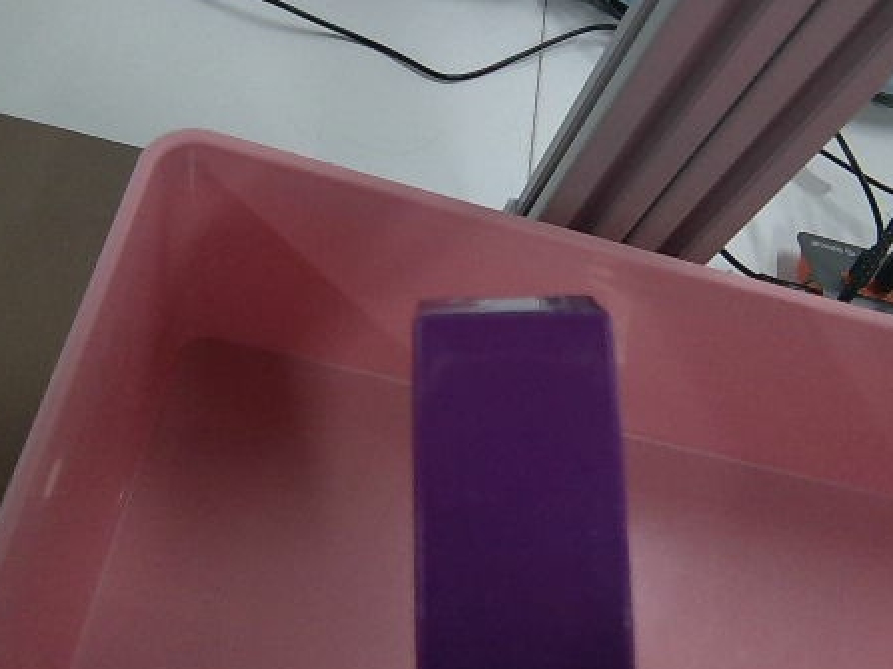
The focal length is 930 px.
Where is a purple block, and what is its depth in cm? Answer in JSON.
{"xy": [518, 436], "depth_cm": 13.6}
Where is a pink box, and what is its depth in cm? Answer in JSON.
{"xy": [860, 486], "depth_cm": 34.4}
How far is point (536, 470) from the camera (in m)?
0.135
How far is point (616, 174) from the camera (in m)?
0.282
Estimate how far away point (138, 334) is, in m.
0.248
